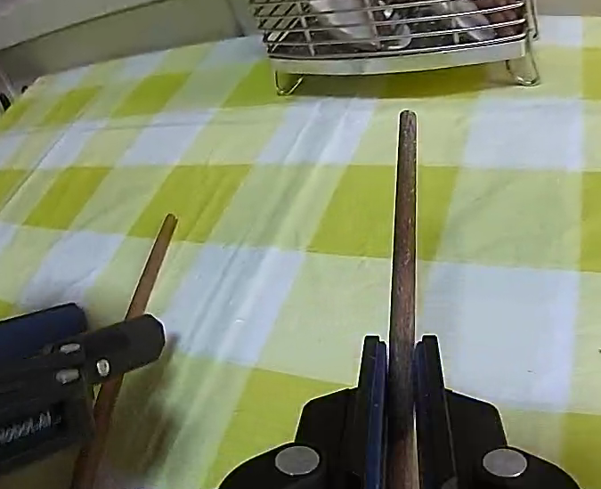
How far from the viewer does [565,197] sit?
21.2 centimetres

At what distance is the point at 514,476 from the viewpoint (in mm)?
68

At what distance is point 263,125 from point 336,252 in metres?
0.125

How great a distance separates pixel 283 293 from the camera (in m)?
0.229

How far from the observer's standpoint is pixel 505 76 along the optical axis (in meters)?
0.285

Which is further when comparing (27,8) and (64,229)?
(27,8)

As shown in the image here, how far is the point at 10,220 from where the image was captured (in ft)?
1.195

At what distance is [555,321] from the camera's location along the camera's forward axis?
0.177 metres

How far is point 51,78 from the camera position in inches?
22.11

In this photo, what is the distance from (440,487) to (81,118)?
1.471ft

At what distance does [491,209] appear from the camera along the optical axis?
0.222m

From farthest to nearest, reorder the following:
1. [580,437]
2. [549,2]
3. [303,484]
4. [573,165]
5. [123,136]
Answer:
1. [123,136]
2. [549,2]
3. [573,165]
4. [580,437]
5. [303,484]

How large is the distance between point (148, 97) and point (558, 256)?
0.338m

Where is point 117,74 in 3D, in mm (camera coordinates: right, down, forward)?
(-179, -156, 484)

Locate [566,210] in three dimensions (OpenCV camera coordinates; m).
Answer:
(0.109, -0.014, 0.207)

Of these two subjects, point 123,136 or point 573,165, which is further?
point 123,136

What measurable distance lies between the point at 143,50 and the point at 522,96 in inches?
14.51

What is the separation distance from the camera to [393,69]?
282 mm

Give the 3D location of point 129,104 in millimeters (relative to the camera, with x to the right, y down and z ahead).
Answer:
(-142, -110, 422)

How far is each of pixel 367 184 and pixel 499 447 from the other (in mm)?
190

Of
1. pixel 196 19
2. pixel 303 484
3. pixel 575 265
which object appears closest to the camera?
pixel 303 484

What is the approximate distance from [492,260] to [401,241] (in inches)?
2.57

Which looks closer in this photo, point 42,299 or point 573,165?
point 573,165
